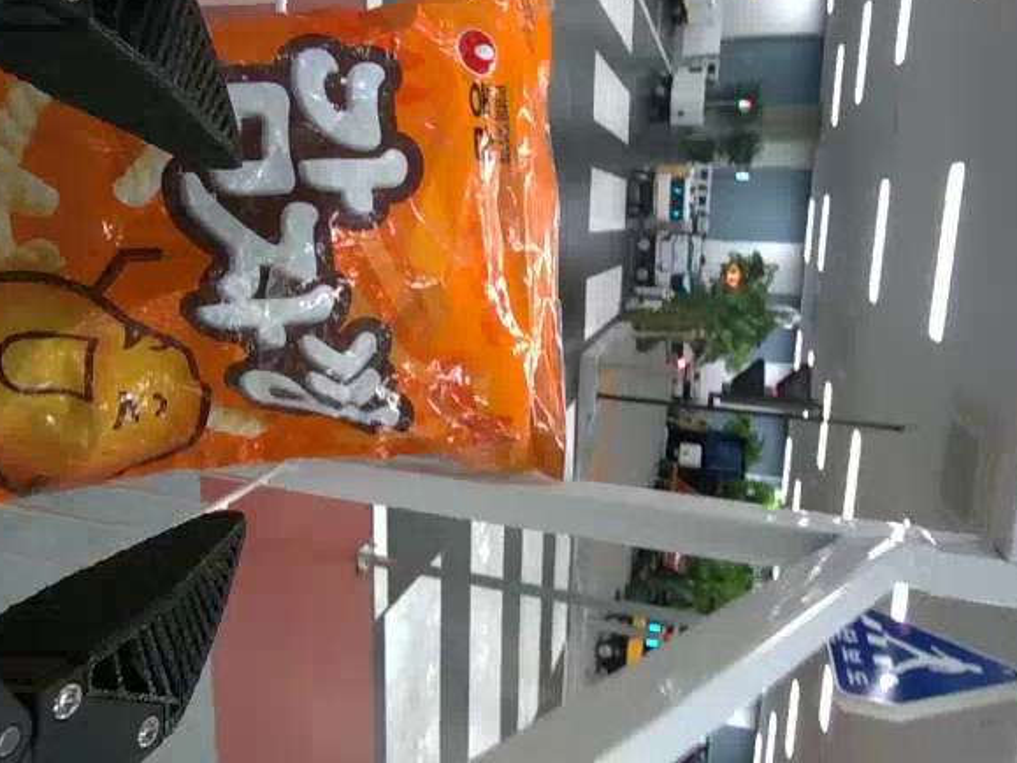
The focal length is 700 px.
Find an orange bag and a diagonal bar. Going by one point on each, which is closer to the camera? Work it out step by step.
Orange bag: pixel (457, 269), depth ≈ 21.2 cm
Diagonal bar: pixel (721, 642), depth ≈ 15.6 cm
Depths: 15.6 < 21.2
Closer to the camera: diagonal bar
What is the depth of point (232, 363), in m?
0.206
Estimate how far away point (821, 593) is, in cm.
17.7
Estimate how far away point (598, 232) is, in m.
6.151
